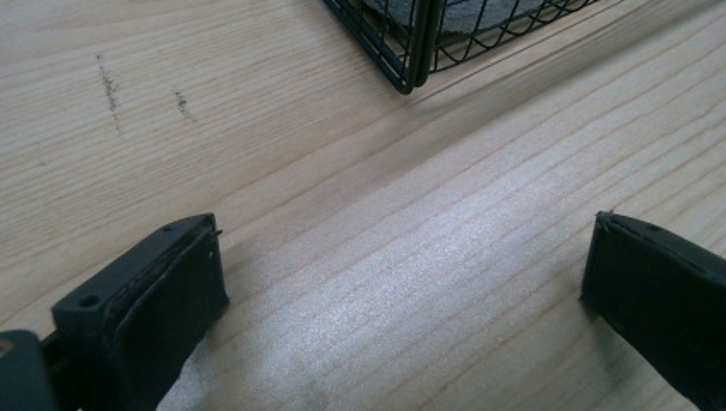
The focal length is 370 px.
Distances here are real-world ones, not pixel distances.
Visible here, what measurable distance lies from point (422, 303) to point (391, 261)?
0.014 metres

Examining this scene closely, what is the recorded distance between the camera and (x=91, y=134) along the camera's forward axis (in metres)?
0.121

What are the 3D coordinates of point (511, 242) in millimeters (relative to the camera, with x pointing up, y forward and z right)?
(-10, 104, 41)

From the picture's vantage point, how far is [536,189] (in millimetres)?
111

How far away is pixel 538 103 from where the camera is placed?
126mm

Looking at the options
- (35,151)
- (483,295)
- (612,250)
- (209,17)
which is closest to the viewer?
(612,250)

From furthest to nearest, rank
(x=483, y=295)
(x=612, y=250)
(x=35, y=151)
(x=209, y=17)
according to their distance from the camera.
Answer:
1. (x=209, y=17)
2. (x=35, y=151)
3. (x=483, y=295)
4. (x=612, y=250)

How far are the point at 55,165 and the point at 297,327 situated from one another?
0.307 feet

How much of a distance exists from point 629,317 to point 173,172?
0.124m

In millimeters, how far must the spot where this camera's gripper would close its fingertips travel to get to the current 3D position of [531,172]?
46

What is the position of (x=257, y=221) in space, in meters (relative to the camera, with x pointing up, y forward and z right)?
(-0.005, 0.107, -0.030)

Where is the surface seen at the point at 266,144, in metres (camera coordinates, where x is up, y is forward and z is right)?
(0.020, 0.119, -0.031)

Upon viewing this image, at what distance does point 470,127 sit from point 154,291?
0.100 meters

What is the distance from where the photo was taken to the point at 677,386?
67 mm

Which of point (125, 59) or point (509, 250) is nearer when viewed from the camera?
point (509, 250)

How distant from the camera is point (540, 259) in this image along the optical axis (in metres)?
0.102

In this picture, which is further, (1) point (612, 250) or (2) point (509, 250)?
(2) point (509, 250)

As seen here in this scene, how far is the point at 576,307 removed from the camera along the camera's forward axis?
0.096m

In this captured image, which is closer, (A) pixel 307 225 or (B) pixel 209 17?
(A) pixel 307 225

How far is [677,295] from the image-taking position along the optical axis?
0.065 meters

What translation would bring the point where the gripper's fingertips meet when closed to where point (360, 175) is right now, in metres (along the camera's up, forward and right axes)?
(0.017, 0.001, -0.010)

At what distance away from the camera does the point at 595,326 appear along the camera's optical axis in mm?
94

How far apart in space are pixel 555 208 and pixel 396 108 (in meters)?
0.059

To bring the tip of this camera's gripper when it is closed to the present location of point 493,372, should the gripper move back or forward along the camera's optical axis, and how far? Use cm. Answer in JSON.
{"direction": "back", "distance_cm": 2.4}

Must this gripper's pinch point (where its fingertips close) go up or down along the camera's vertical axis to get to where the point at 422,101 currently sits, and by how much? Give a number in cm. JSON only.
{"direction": "up", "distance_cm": 4.3}

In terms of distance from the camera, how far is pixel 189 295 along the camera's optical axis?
0.071 meters

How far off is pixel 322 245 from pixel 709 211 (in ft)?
0.370
